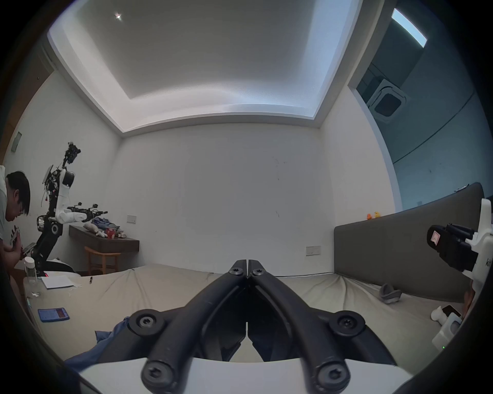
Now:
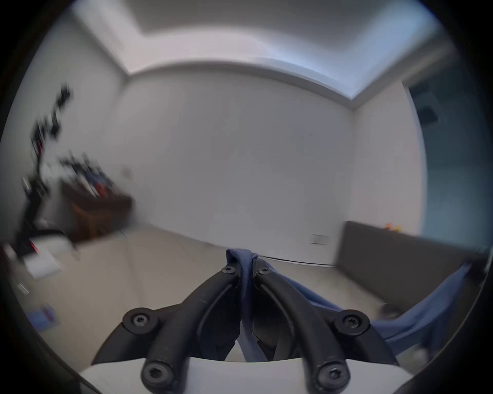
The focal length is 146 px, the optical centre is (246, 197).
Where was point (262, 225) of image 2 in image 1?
[256, 249]
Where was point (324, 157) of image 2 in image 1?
[299, 177]
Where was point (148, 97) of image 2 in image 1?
[142, 151]
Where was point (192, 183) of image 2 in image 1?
[189, 222]
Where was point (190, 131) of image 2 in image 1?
[182, 178]
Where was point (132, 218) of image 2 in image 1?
[139, 261]
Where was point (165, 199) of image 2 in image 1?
[167, 239]
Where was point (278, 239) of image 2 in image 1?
[274, 259]
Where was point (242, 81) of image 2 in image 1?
[219, 128]
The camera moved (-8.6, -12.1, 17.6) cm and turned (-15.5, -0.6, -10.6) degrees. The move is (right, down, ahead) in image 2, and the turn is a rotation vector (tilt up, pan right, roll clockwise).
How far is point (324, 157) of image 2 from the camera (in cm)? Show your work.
Same point in image 1: (299, 177)
Lens distortion: too large to triangulate
Estimated depth ≈ 128.2 cm
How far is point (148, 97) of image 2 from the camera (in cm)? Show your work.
Same point in image 1: (142, 151)
Lens distortion: too large to triangulate
Estimated depth ≈ 129.4 cm
